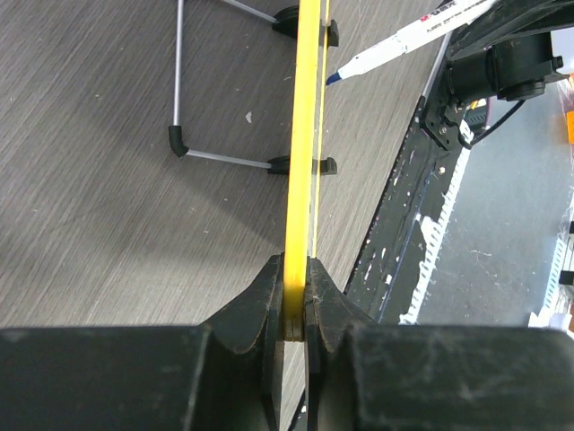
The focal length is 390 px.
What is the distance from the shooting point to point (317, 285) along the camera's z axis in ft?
0.36

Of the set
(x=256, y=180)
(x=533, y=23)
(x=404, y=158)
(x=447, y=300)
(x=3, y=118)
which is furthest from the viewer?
(x=447, y=300)

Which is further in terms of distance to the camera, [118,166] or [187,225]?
[187,225]

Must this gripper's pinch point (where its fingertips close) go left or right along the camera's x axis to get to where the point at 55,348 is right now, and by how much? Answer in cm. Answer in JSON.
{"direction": "left", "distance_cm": 2.2}

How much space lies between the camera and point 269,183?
1.259ft

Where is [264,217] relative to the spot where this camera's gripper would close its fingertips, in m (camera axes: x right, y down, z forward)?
(-0.024, -0.017, 0.230)

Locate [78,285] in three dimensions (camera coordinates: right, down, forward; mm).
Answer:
(-154, 52, 289)

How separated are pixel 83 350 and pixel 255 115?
1.179 feet

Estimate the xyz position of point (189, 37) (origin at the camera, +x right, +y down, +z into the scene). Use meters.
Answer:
(-0.085, -0.156, 0.342)

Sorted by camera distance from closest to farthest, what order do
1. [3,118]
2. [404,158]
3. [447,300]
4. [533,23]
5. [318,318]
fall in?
[318,318], [533,23], [3,118], [404,158], [447,300]

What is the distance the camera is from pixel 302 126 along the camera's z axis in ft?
0.37

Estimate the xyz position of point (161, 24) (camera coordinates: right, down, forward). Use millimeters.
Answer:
(-105, -161, 329)

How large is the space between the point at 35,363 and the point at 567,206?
0.96 m

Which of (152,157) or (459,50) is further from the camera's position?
(152,157)

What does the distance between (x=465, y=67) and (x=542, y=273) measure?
1.423 feet

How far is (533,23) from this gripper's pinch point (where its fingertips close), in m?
0.15

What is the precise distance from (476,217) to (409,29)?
49.8 centimetres

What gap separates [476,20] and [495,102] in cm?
54.0

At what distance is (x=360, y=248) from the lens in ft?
1.49

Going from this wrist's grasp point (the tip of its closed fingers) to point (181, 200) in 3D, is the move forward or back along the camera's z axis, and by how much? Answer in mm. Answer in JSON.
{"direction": "forward", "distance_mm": 185}

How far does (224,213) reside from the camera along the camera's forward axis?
14.01 inches

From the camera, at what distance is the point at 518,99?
466 mm

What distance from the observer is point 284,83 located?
397mm

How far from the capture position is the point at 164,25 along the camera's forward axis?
0.33 metres

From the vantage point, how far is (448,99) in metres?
0.54

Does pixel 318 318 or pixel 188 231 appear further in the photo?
pixel 188 231

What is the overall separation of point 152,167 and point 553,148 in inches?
30.51
